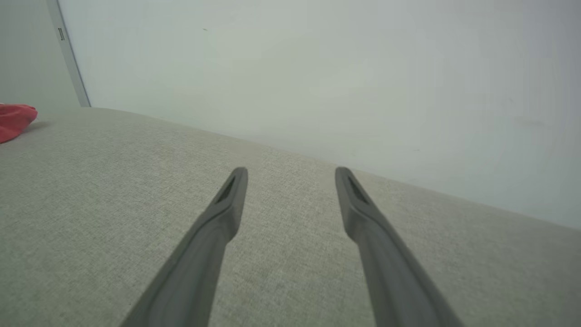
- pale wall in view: yes
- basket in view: no
